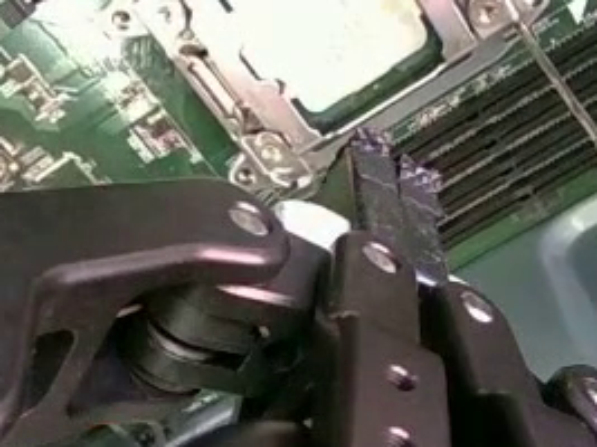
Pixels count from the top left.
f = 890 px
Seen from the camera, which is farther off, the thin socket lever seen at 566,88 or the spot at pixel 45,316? The thin socket lever seen at 566,88
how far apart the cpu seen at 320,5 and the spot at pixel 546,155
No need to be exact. 3 in
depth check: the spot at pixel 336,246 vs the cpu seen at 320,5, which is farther The cpu seen at 320,5
